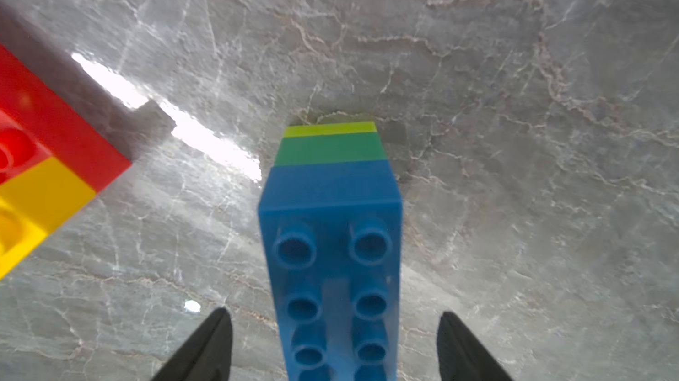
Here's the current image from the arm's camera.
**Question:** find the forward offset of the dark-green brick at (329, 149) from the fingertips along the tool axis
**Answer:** The gripper's remaining advance to be level with the dark-green brick at (329, 149) is 1.9cm.

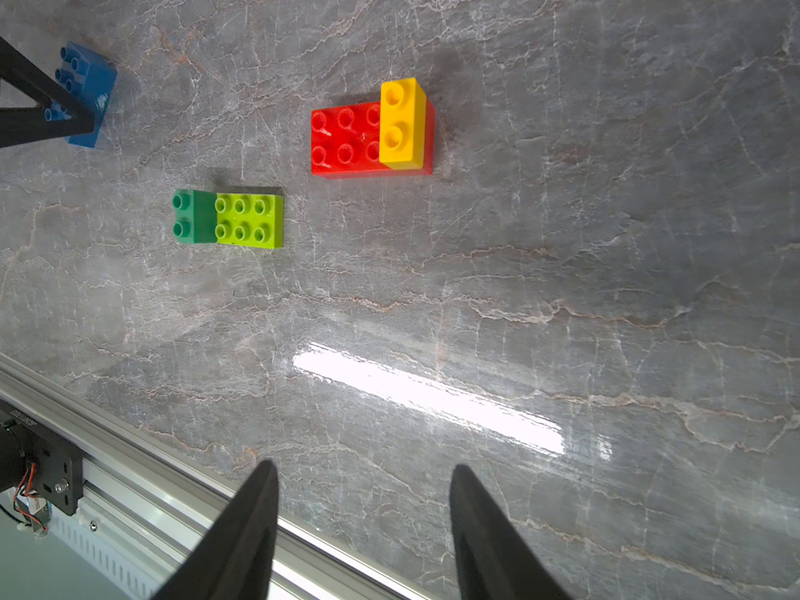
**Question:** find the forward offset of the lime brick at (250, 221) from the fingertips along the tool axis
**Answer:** The gripper's remaining advance to be level with the lime brick at (250, 221) is 15.3cm.

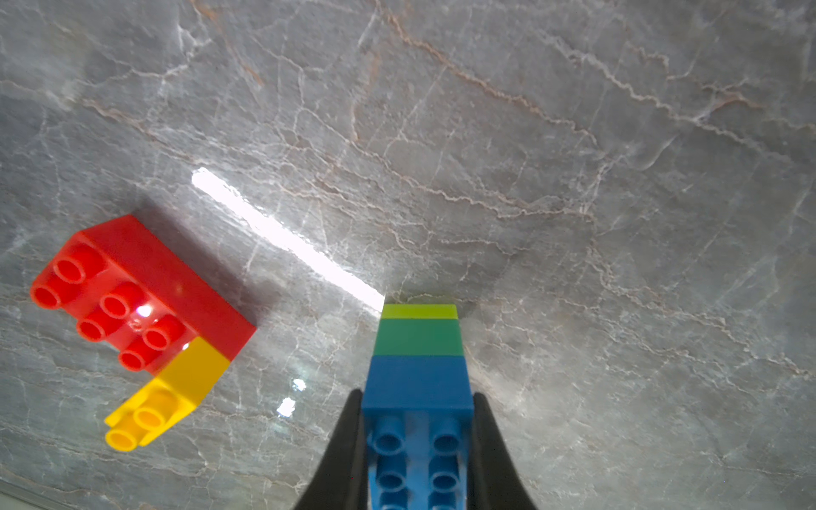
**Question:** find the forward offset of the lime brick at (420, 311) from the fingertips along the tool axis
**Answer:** The gripper's remaining advance to be level with the lime brick at (420, 311) is 3.2cm.

